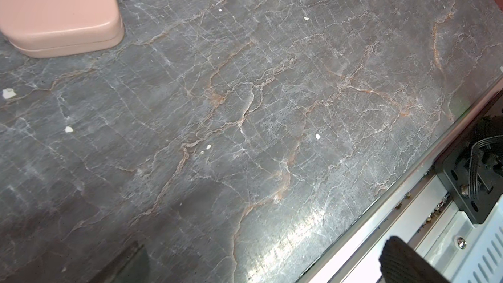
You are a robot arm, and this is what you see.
The fingertips would draw even with the pink case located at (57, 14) after a forward move of 10.9 centimeters.
To center the pink case on the tool axis, the gripper moves 13.8 centimeters left and 6.9 centimeters up.
